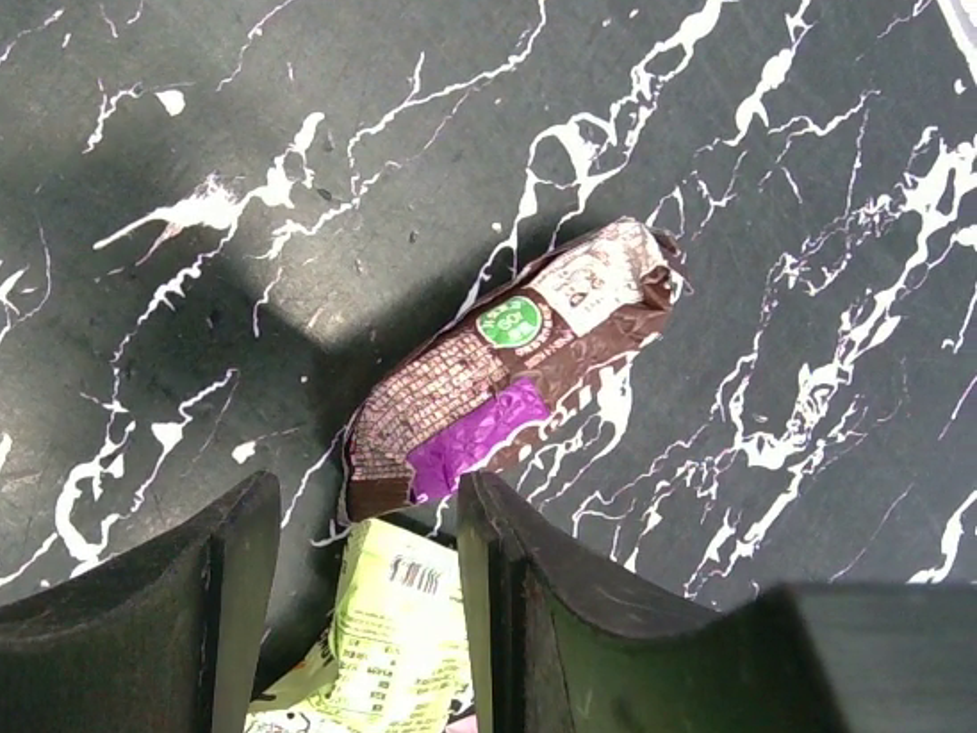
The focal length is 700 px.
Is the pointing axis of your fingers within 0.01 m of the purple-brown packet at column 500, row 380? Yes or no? No.
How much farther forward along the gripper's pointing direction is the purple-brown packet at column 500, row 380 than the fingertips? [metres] Approximately 0.030 m.
